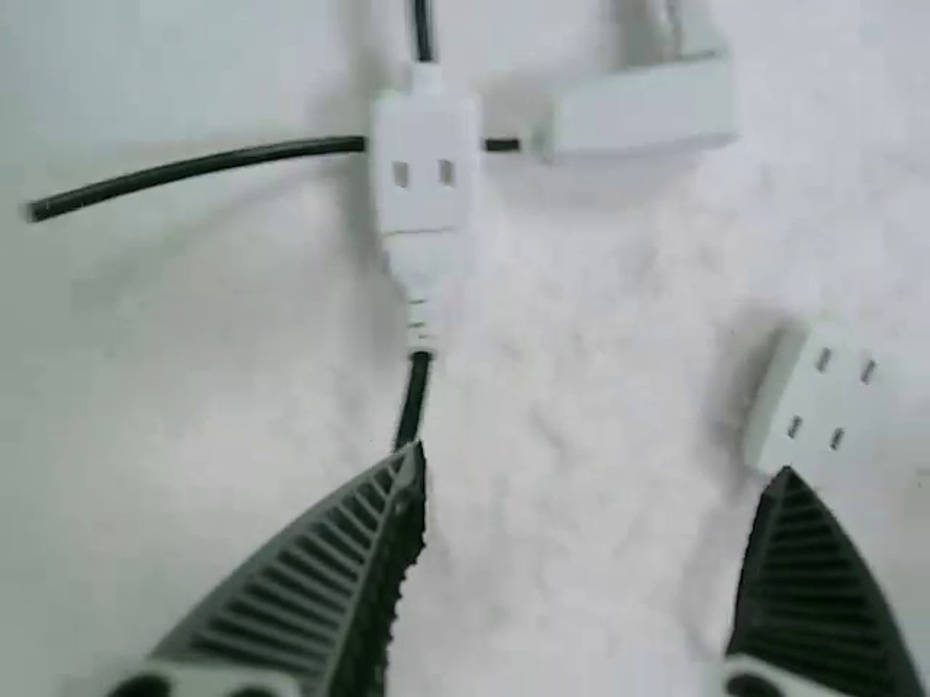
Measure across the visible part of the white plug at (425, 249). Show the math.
True size ≈ 7.7 cm
Opposite edges: (425, 64), (425, 349)
Apparent size = 349 - 64 = 285 px
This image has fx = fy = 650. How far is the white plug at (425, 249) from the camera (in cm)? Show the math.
Depth = focal length · true size / apparent size = 650 · 7.7 / 285 = 17.6 cm
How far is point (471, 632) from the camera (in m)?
0.237
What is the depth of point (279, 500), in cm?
22.6
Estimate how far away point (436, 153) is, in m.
0.170
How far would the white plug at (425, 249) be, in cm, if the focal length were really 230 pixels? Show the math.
Depth = focal length · true size / apparent size = 230 · 7.7 / 285 = 6.2 cm
